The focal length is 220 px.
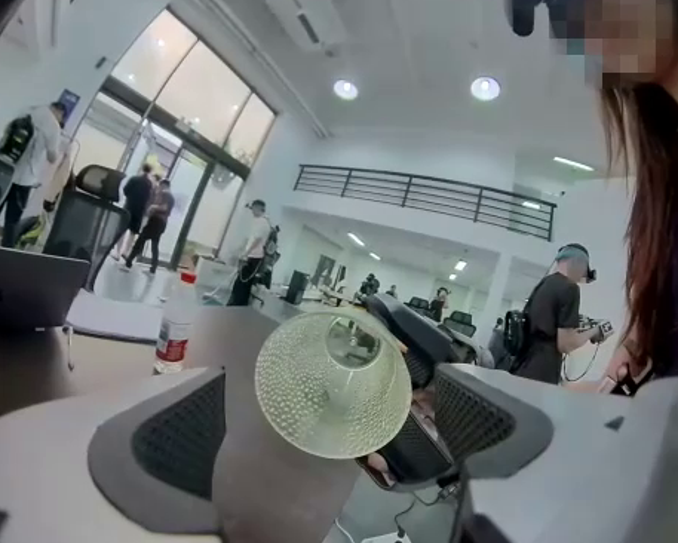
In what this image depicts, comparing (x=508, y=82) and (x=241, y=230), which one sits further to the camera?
(x=241, y=230)

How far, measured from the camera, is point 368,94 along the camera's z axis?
4.04 meters

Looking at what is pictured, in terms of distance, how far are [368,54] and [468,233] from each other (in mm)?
3896

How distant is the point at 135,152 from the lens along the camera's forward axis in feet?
8.10

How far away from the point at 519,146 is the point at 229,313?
18.891ft

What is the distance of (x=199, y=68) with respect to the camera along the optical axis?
2.65 m

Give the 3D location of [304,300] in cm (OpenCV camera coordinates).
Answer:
(-94.4, 81.0, 616.4)

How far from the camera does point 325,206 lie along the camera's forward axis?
4.96 meters

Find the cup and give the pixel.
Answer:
[331, 383]

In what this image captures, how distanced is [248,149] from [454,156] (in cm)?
438.9

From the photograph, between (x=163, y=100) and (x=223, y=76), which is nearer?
(x=163, y=100)

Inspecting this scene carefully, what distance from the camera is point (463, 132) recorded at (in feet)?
13.19

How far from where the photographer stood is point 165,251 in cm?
347.3

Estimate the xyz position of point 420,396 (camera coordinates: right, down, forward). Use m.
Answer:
(0.070, 0.109, 0.175)

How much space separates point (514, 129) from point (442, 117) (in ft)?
4.90

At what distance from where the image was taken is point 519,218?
349.7 cm

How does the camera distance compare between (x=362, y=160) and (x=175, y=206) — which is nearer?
(x=175, y=206)

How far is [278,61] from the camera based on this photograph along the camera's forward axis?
329.9 centimetres
